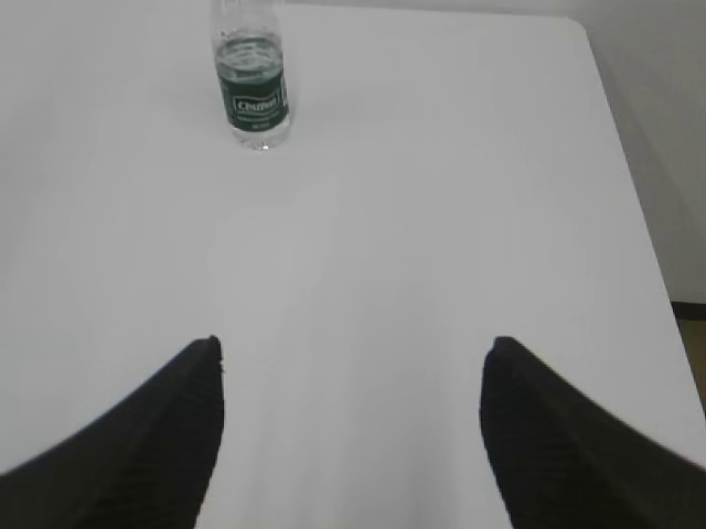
In the wrist camera image, what side-to-side and up-down translation aligns the tool tip with the bottle (mm)? Left: 77 mm; up: 41 mm.
Tell me the distance from the viewpoint to the bottle. Give it in mm. 445 mm.
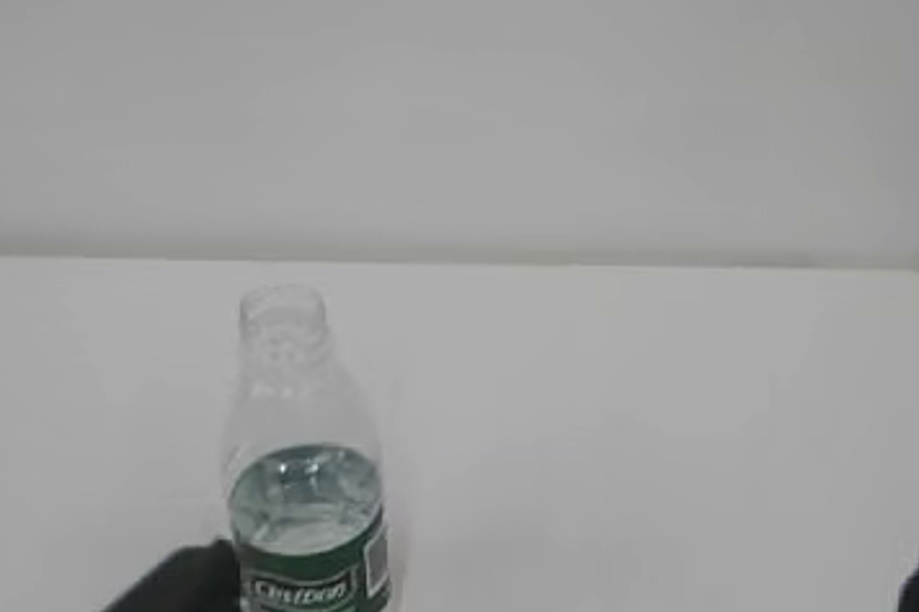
Tell me the distance from the viewpoint to the bottle. Give it in mm. 447 mm.
